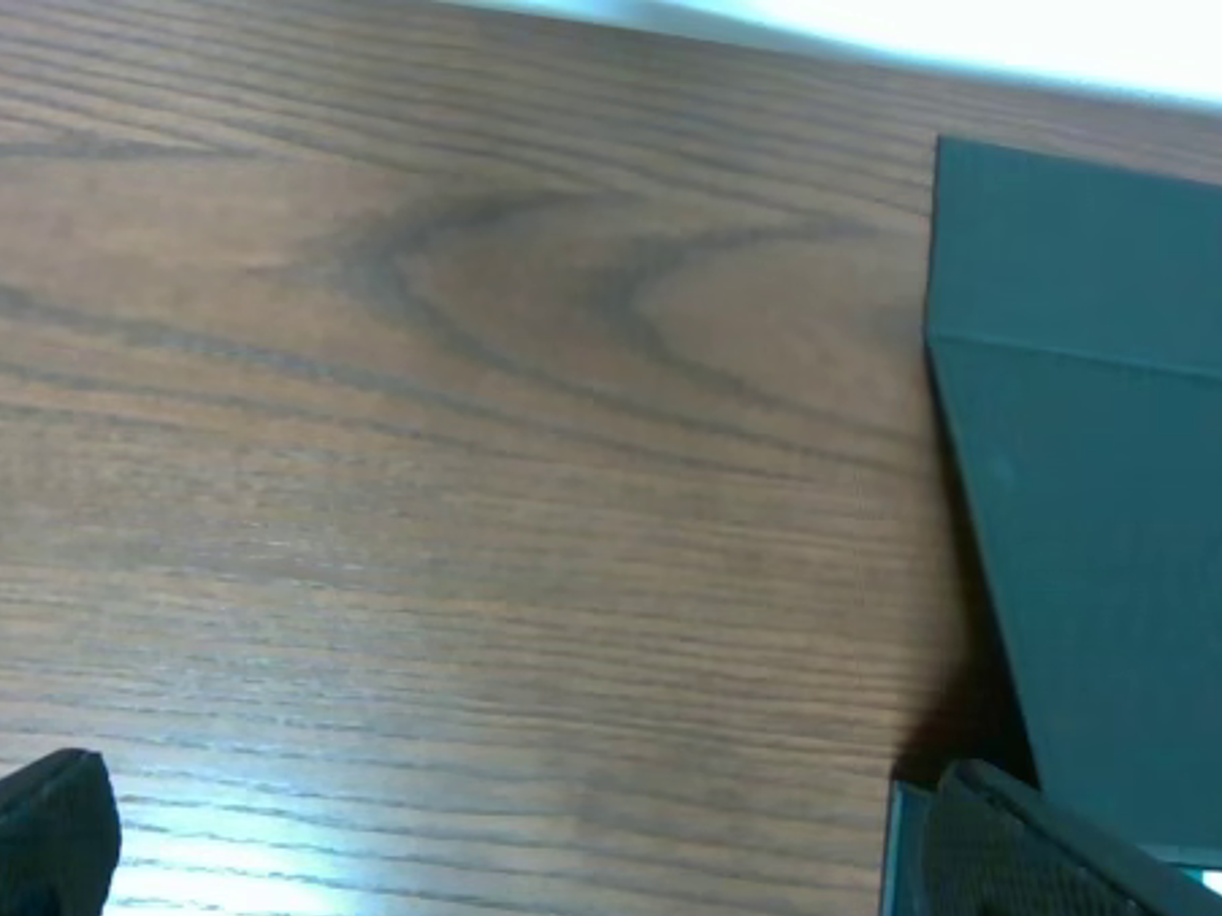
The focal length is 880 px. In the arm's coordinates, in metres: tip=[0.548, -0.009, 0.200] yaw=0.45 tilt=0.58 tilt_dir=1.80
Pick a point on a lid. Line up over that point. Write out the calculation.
Lid: pixel (1152, 302)
Spot straight below the gripper: (424, 650)
Gap right in the picture ≈ 0.279 m
Gap up in the picture ≈ 0.135 m
Picture right, in the arm's axes = (cos(yaw), sin(yaw)) = (cos(0.45), sin(0.45)) = (0.900, 0.435)
Picture up, in the arm's axes = (-sin(yaw), cos(yaw)) = (-0.435, 0.900)
Move = gap right · picture right + gap up · picture up = 0.279 · (0.900, 0.435) + 0.135 · (-0.435, 0.900) = (0.192, 0.243) m
Target = tip + move = (0.548, -0.009) + (0.192, 0.243) = (0.740, 0.234) m
Length of the move = √(0.192² + 0.243²) = 0.310 m
Lined up before the move (within 0.02 m)? 0.310 ≥ 0.02, so no
